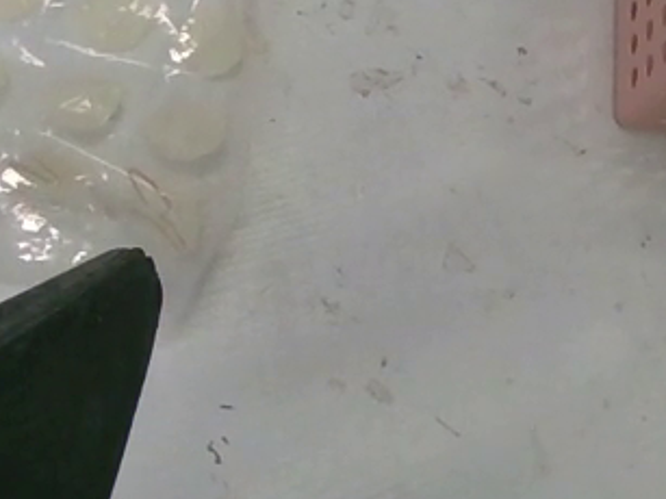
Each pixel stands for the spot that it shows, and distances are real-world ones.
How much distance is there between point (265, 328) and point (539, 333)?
10.8 cm

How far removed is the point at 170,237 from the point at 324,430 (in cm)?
9.1

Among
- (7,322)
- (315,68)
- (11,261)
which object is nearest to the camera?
(7,322)

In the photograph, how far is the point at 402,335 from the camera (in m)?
0.366

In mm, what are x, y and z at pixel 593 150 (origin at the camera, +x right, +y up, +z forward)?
(111, 42, 387)

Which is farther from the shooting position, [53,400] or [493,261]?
[493,261]

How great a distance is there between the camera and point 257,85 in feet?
1.218

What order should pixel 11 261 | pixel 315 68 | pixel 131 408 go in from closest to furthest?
pixel 131 408, pixel 11 261, pixel 315 68

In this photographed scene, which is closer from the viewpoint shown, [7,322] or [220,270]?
[7,322]

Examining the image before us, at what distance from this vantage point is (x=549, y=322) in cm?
37.4

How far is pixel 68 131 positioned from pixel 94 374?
24.4cm

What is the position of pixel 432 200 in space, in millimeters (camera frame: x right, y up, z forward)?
(41, 20, 375)

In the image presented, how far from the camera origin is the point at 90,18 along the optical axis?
366 mm

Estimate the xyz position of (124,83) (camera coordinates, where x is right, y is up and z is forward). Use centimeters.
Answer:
(-7.7, 6.3, 36.5)

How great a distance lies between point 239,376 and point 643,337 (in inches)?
6.40

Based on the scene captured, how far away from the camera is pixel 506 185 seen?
37.9 cm

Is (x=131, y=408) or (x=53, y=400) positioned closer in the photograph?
(x=53, y=400)

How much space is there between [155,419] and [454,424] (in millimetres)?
110

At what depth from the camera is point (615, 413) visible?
0.373 metres

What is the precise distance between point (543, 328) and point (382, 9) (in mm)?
146

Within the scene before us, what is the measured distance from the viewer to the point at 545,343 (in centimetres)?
37.3

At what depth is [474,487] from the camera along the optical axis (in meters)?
0.362

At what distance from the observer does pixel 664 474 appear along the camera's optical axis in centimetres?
37.2
